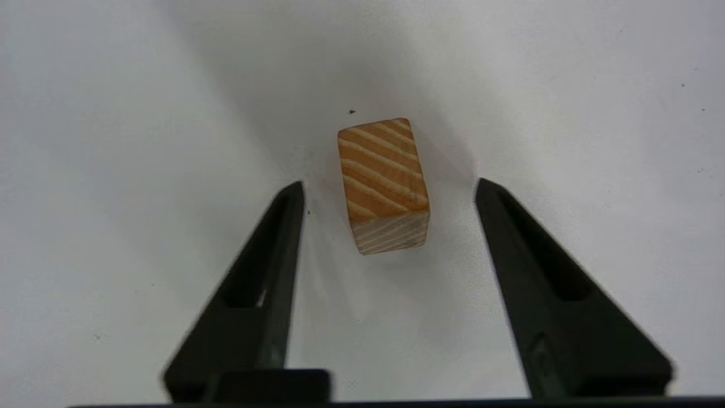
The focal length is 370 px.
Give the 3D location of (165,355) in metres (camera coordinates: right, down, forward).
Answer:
(-0.085, 0.061, 0.152)

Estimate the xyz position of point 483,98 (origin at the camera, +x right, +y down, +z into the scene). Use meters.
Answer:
(0.039, -0.037, 0.124)

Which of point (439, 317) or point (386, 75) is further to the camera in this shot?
point (439, 317)

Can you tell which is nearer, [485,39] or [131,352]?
[485,39]

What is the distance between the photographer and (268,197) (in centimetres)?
13.1

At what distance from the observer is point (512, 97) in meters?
0.12

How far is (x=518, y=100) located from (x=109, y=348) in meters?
0.19

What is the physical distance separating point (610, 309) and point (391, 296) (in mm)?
81

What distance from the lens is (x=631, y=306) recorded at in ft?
0.51

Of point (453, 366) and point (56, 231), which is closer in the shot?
point (56, 231)

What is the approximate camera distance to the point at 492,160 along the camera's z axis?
0.430 feet

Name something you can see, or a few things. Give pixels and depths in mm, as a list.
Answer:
- triangular block [383, 185]: 114 mm

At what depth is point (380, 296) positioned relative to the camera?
148 millimetres

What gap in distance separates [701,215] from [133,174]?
21.4 centimetres

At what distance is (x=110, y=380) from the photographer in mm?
154

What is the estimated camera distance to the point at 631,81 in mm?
124

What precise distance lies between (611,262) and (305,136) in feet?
0.43

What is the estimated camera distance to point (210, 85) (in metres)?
0.12
